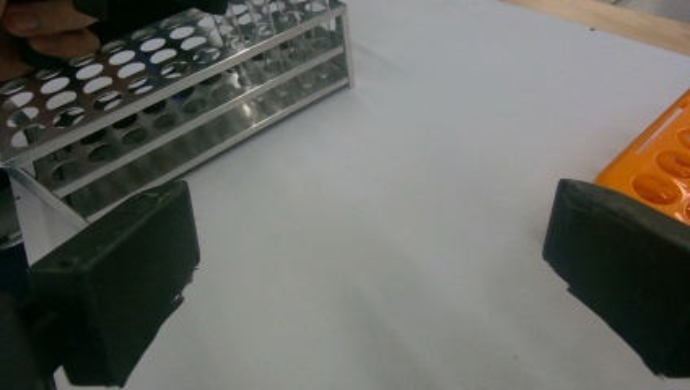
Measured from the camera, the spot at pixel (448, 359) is 0.173 metres away.
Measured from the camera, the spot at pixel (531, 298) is 0.187 metres away.
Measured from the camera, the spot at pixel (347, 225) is 0.230 metres away.
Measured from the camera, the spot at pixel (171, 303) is 0.076 metres away.
